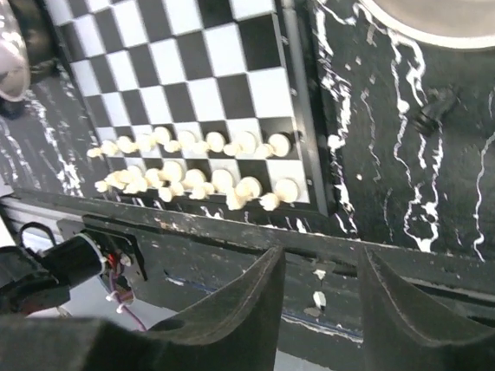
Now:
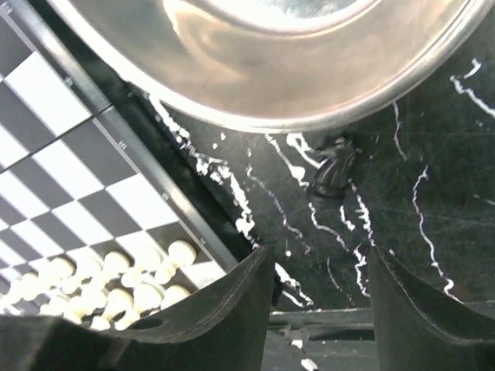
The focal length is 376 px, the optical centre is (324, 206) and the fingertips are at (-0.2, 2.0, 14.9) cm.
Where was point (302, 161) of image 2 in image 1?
[410, 97]
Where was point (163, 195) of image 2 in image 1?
[292, 90]
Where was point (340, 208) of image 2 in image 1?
[421, 145]
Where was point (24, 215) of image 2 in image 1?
[160, 80]
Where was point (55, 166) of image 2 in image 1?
[216, 44]
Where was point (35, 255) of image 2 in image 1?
[144, 120]
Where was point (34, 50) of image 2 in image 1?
out of view
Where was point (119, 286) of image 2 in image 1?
[199, 167]
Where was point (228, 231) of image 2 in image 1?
[320, 143]
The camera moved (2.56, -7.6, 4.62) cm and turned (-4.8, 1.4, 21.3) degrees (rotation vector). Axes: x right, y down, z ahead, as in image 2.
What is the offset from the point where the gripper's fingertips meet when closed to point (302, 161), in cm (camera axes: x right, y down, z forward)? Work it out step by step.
Match in image 1: (410, 97)
Lens distortion: small
Without the rotation = (410, 97) rotated by (4.8, -1.4, -21.3) degrees = (351, 40)
Parallax in y = 40 - 161 = -121 px
Pixels from centre = 40 - 206 = -166 px
Depth = (focal length × move down - pixels from centre × move ahead) / parallax = (376 × (-7.6) - (-166) × 4.62) / (-121) = (-2857.6 - (-766.92)) / (-121) = -2090.68 / (-121) = 17.3 cm
Right of the camera = (x - centre x) × depth / focal length = (302 - 324) × 17.3 / 376 = -1.0 cm
Down from the camera = (y - centre y) × depth / focal length = (161 - 206) × 17.3 / 376 = -2.1 cm
Offset = (right, down, depth) - fingertips = (-1.0, -2.1, 17.3) - (-0.2, 2.0, 14.9) = (-0.8, -4.1, 2.4) cm
Between the fingers? no
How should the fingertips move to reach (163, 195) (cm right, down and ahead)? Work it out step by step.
Match in image 1: (292, 90)
Lens distortion: small
Without the rotation = (292, 90) rotated by (4.8, -1.4, -21.3) degrees = (235, 77)
Parallax in y = 77 - 195 = -118 px
Pixels from centre = 77 - 206 = -129 px
Depth = (focal length × move down - pixels from centre × move ahead) / parallax = (376 × (-7.6) - (-129) × 4.62) / (-118) = (-2857.6 - (-595.98)) / (-118) = -2261.62 / (-118) = 19.2 cm
Right of the camera = (x - centre x) × depth / focal length = (163 - 324) × 19.2 / 376 = -8.2 cm
Down from the camera = (y - centre y) × depth / focal length = (195 - 206) × 19.2 / 376 = -0.6 cm
Offset = (right, down, depth) - fingertips = (-8.2, -0.6, 19.2) - (-0.2, 2.0, 14.9) = (-8.0, -2.6, 4.3) cm
Between the fingers? no
